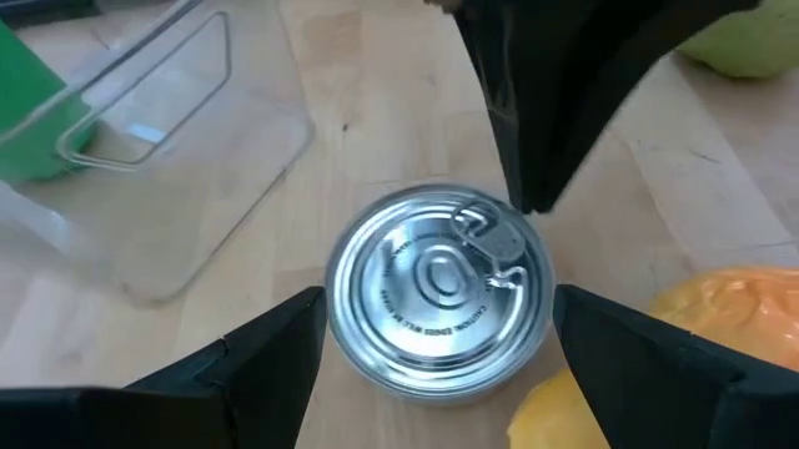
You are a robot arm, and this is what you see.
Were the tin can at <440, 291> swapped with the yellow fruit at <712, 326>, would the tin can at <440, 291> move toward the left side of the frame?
no
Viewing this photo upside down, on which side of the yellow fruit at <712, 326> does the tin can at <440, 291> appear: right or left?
right
